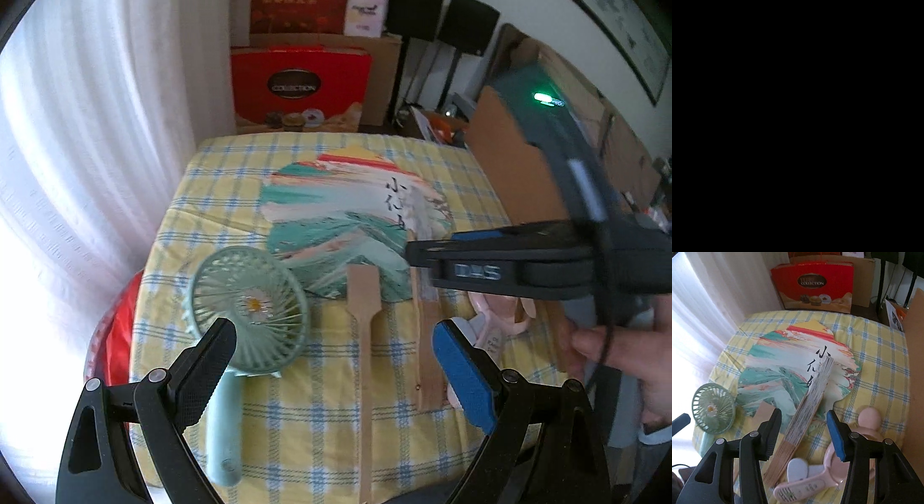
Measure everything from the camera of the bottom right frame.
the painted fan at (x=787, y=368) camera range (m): 0.183
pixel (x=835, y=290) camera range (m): 0.362
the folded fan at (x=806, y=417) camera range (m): 0.144
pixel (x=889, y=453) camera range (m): 0.046
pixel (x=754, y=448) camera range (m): 0.064
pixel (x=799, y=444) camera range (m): 0.137
